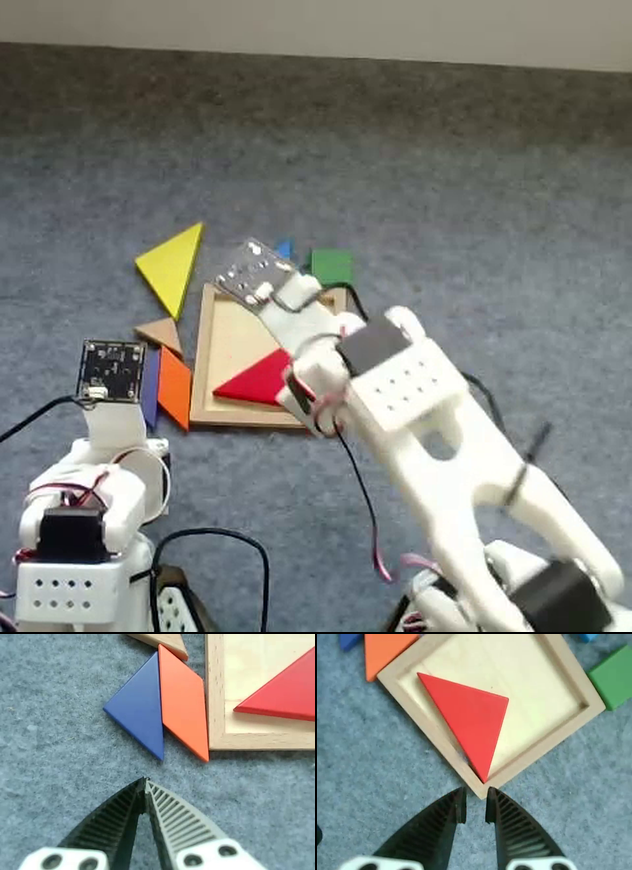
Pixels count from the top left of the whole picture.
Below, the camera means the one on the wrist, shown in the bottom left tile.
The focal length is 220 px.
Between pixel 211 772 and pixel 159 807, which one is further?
pixel 211 772

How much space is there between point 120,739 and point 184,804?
0.06 meters

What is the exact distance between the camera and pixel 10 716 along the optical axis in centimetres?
13.8

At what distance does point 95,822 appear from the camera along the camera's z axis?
9.2cm

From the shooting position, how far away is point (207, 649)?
0.431ft

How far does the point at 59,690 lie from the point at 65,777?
54mm

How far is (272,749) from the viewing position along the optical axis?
0.418ft

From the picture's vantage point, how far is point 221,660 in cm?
13.1

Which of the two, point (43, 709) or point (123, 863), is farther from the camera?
point (43, 709)

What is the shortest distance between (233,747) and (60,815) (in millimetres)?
109

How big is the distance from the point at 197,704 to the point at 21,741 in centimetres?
10.9

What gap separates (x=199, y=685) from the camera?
0.422 ft

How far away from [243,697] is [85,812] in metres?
0.12

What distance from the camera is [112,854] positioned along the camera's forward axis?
0.08 meters

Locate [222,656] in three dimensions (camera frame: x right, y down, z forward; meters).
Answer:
(0.038, -0.056, 0.131)

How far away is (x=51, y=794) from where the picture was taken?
134 millimetres

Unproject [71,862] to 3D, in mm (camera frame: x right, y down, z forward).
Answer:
(-27, 34, 69)

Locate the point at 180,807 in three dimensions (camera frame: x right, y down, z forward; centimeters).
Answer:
(1.0, 2.5, 9.9)

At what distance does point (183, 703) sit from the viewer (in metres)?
0.13

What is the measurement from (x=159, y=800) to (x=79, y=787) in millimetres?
56

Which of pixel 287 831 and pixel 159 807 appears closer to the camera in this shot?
pixel 159 807
